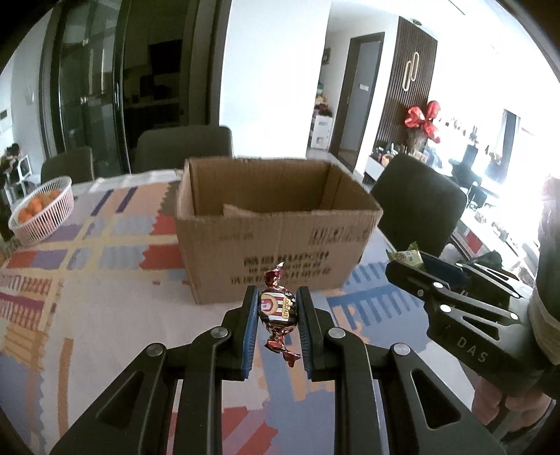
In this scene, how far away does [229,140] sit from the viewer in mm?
689

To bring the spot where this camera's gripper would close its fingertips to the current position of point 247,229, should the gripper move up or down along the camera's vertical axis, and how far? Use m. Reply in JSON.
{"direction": "up", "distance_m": 0.043}

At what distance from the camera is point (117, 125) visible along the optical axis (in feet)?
3.42

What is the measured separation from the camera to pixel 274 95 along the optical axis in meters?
1.11

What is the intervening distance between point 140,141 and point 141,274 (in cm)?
57.8

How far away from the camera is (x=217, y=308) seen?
0.899 ft

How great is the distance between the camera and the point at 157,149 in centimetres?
62.9

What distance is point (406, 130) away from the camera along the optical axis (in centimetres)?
205.4

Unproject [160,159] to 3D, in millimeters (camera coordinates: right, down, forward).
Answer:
(-413, -276, 641)

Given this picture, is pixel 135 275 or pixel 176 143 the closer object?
pixel 135 275

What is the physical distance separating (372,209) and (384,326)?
0.576 ft

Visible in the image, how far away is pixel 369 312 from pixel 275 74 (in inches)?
51.88

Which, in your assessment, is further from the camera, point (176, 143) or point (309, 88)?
point (309, 88)

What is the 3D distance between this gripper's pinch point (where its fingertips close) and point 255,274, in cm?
12.1

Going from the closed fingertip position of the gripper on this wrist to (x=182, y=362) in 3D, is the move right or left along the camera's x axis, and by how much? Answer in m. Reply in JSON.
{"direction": "left", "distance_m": 0.035}

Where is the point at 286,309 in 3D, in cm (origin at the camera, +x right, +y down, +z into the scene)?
(0.4, 3.7, 10.8)

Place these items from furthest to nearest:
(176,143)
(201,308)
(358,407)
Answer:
(176,143), (201,308), (358,407)

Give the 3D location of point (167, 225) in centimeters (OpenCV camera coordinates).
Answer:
(-21.8, -2.4, 39.0)

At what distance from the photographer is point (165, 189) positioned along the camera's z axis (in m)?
0.50

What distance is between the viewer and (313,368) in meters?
0.06

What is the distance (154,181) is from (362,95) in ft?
11.15

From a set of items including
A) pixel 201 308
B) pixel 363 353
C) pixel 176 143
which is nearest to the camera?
pixel 363 353

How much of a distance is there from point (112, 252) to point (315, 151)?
11.140ft

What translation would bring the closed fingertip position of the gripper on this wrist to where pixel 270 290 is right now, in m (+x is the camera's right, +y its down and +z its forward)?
(-0.004, -0.006, -0.015)

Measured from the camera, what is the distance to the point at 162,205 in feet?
1.44

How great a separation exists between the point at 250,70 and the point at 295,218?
1245 mm

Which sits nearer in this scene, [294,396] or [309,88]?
[294,396]
